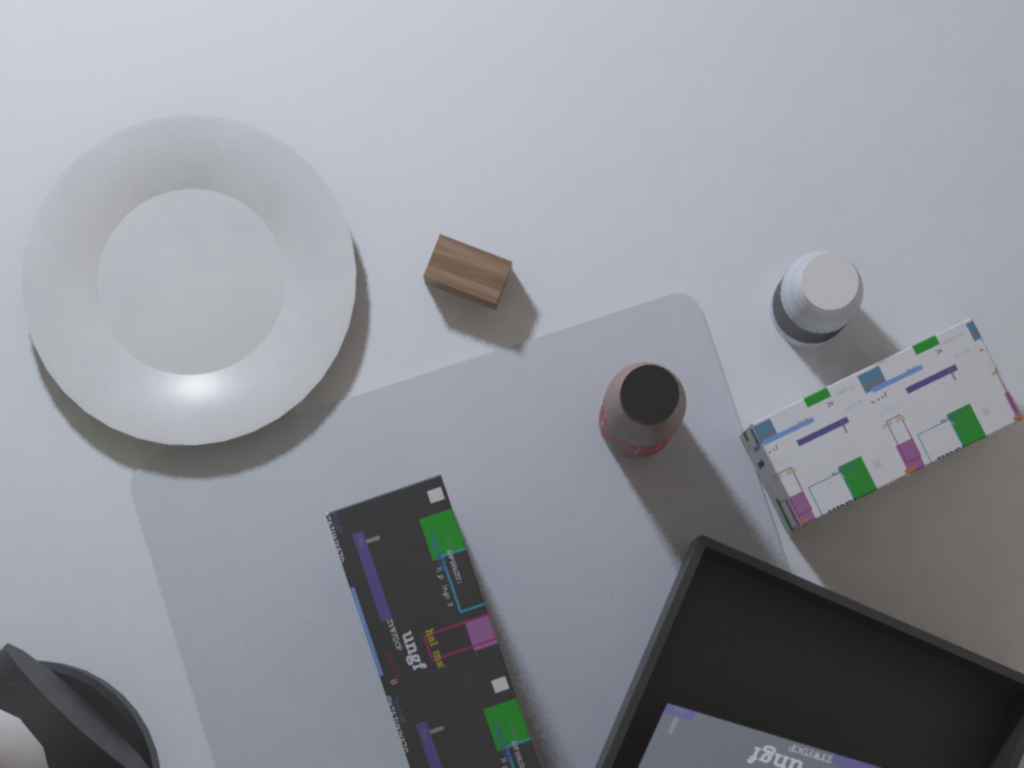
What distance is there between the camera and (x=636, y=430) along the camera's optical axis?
1.328 metres

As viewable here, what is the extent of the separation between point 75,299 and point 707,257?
35.6cm

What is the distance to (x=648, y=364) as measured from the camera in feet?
4.396

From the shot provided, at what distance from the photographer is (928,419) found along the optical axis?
4.469ft

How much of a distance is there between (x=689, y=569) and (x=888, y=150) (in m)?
0.280

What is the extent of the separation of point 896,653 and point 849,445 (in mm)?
136

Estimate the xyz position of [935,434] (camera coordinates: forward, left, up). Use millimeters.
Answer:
(1361, -225, -27)

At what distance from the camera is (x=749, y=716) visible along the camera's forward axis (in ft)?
4.651

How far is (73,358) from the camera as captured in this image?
1.431 meters

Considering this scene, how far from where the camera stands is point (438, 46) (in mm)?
1466

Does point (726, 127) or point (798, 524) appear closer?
point (798, 524)

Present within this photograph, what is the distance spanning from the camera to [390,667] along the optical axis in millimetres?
1203

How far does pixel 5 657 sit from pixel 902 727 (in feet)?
1.604

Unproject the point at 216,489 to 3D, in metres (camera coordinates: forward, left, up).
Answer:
(1.435, 0.165, -0.059)

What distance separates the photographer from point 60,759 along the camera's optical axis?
1.278 metres

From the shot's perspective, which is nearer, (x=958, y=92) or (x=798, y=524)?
(x=798, y=524)
